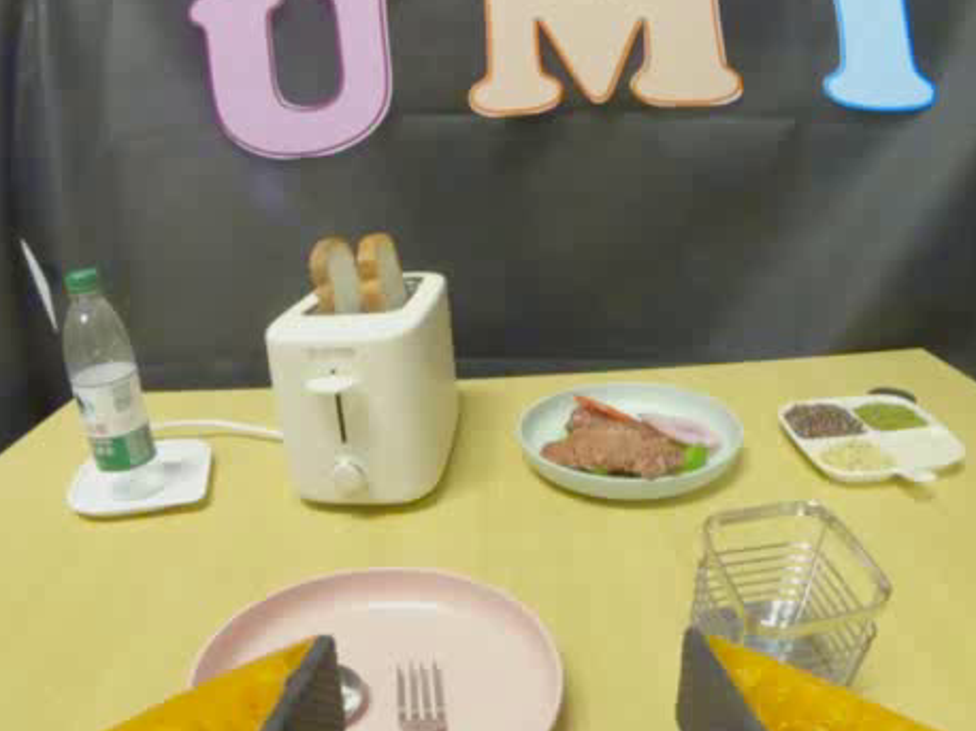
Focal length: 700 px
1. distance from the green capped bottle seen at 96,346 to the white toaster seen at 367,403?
About 256 mm
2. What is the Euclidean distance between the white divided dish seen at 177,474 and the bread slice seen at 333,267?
About 279 mm
